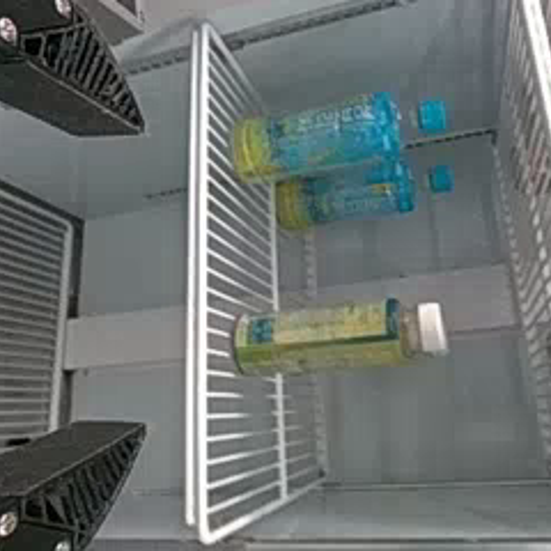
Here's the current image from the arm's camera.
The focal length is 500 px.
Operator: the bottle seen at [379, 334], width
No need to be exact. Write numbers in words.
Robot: Fifty-three millimetres.
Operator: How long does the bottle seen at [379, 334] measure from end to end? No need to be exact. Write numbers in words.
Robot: One hundred seventy-nine millimetres.
